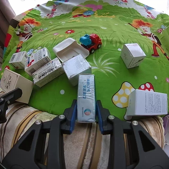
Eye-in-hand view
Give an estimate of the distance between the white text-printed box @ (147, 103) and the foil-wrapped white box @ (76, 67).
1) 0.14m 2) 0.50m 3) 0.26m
1

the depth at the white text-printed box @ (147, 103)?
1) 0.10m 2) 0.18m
1

